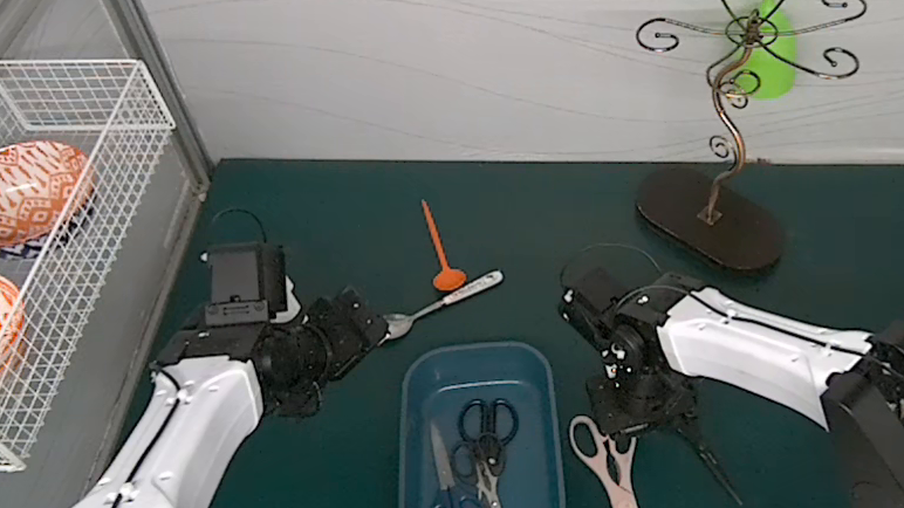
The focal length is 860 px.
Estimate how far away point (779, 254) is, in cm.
113.3
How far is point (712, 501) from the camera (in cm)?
92.0
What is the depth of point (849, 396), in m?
0.561
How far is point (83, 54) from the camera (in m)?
0.978
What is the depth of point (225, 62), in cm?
112.3
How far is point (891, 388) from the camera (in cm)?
62.0
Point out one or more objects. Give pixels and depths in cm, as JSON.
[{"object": "black metal tree stand", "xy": [711, 218], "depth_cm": 115.0}, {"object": "orange plastic spoon", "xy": [451, 277], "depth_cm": 110.0}]
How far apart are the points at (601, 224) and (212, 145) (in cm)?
57.5
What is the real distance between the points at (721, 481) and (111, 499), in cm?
62.9
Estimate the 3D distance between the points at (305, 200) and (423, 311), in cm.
27.3
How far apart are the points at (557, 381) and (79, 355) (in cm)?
46.4
